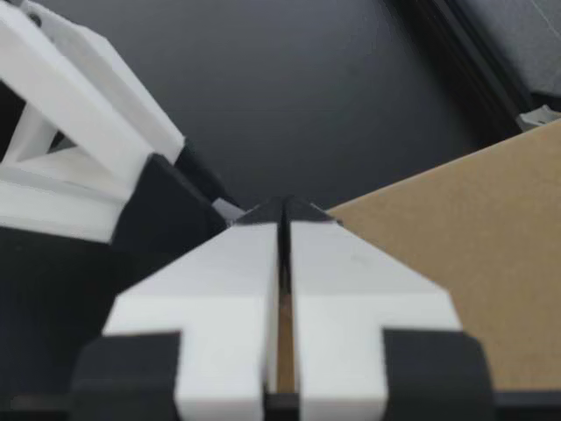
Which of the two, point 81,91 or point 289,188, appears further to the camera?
point 289,188

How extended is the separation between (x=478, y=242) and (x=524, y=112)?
15.3cm

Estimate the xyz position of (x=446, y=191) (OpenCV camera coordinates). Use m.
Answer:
(0.051, -0.008, 0.170)

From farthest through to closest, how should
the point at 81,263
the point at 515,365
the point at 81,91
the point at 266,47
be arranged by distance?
the point at 266,47 > the point at 81,263 > the point at 515,365 > the point at 81,91

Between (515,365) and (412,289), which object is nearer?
(412,289)

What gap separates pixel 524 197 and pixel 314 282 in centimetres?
12.2

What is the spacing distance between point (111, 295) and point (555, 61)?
0.825 ft

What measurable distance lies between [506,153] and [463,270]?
41 mm

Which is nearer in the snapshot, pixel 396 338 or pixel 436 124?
pixel 396 338

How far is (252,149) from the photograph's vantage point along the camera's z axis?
0.303 m

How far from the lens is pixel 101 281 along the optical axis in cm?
26.8

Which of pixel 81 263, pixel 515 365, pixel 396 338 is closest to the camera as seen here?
pixel 396 338

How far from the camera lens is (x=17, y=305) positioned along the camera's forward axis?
0.261 m

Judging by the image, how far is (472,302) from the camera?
160 mm

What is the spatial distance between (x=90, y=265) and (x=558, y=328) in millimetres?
205

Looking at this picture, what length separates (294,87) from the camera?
0.319 meters

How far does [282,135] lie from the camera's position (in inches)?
12.10

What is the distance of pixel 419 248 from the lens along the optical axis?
0.540 feet

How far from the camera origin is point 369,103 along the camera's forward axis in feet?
1.047

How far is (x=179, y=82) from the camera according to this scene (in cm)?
31.4

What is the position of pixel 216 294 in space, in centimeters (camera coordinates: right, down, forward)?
(-0.8, 0.9, 6.9)

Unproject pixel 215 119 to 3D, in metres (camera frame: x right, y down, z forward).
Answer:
(-0.034, -0.054, 0.307)

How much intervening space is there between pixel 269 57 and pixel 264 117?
4.0cm
